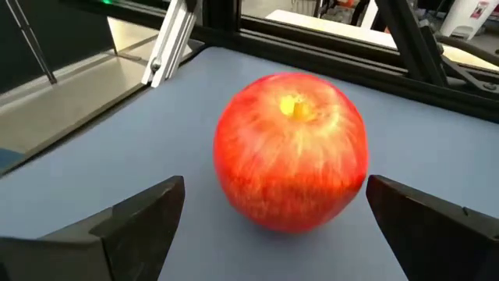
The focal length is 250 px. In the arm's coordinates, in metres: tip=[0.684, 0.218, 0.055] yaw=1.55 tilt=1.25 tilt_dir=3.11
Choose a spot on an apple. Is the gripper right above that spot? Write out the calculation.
Apple: pixel (289, 148)
Spot straight below the gripper: (274, 183)
Gap right in the picture ≈ 0.002 m
Gap up in the picture ≈ -0.004 m
Picture right, in the arm's axes = (cos(yaw), sin(yaw)) = (cos(1.55), sin(1.55)) = (0.021, 1.000)
Picture up, in the arm's axes = (-sin(yaw), cos(yaw)) = (-1.000, 0.021)
Move = gap right * picture right + gap up * picture up = 0.002 * (0.021, 1.000) + (-0.004) * (-1.000, 0.021) = (0.004, 0.002) m
New position = tip + move = (0.684, 0.218) + (0.004, 0.002) = (0.688, 0.220) m
Distance to move = sqrt(0.004^2 + 0.002^2) = 0.004 m
Lined up (within 0.02 m)? 0.004 < 0.02, so yes
